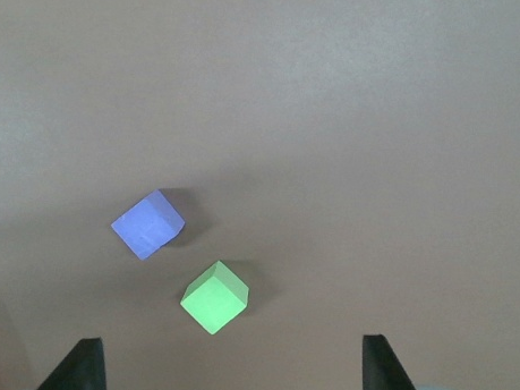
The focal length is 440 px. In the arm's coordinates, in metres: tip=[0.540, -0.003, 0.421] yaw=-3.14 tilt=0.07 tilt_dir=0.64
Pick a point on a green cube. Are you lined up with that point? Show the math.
Green cube: pixel (215, 296)
Going straight down, the gripper lands at: (271, 176)
Offset right in the image ≈ -0.069 m
Offset up in the image ≈ -0.143 m
Image right, in the arm's axes = (cos(yaw), sin(yaw)) = (cos(-3.14), sin(-3.14)) = (-1.000, -0.002)
Image up, in the arm's axes = (-sin(yaw), cos(yaw)) = (0.002, -1.000)
Move = offset right × image right + offset up × image up = -0.069 × (-1.000, -0.002) + (-0.143) × (0.002, -1.000) = (0.069, 0.143) m
Goal = tip + move = (0.540, -0.003) + (0.069, 0.143) = (0.609, 0.140) m
Distance to move = √(0.069² + 0.143²) = 0.159 m
Lined up (within 0.02 m)? 0.159 ≥ 0.02, so no
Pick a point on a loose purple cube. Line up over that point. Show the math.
Loose purple cube: pixel (148, 223)
Going straight down, the gripper lands at: (271, 176)
Offset right in the image ≈ -0.148 m
Offset up in the image ≈ -0.049 m
Image right, in the arm's axes = (cos(yaw), sin(yaw)) = (cos(-3.14), sin(-3.14)) = (-1.000, -0.002)
Image up, in the arm's axes = (-sin(yaw), cos(yaw)) = (0.002, -1.000)
Move = offset right × image right + offset up × image up = -0.148 × (-1.000, -0.002) + (-0.049) × (0.002, -1.000) = (0.148, 0.049) m
Goal = tip + move = (0.540, -0.003) + (0.148, 0.049) = (0.688, 0.046) m
Distance to move = √(0.148² + 0.049²) = 0.156 m
Already lined up (within 0.02 m)? 0.156 ≥ 0.02, so no
